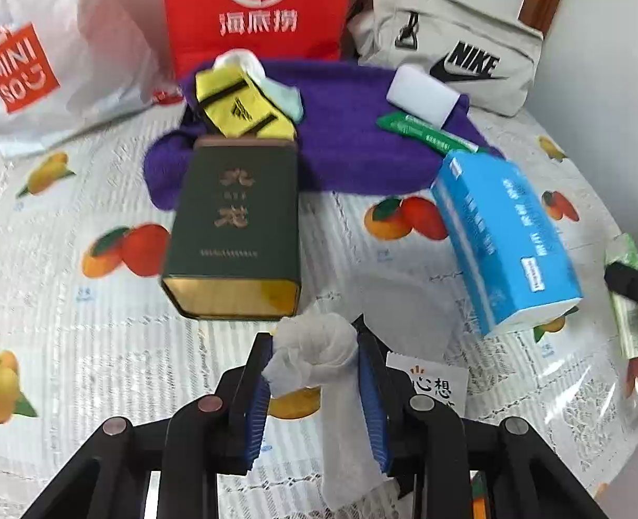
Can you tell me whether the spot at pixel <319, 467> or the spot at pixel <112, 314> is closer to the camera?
the spot at pixel <319, 467>
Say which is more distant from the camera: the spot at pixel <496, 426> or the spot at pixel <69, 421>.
the spot at pixel <69, 421>
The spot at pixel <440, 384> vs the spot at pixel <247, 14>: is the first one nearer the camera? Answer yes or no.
yes
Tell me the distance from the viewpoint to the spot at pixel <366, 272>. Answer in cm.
24.6cm
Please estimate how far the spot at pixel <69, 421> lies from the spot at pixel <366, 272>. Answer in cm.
25.1cm
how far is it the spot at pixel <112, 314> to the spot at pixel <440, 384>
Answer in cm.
24.2cm
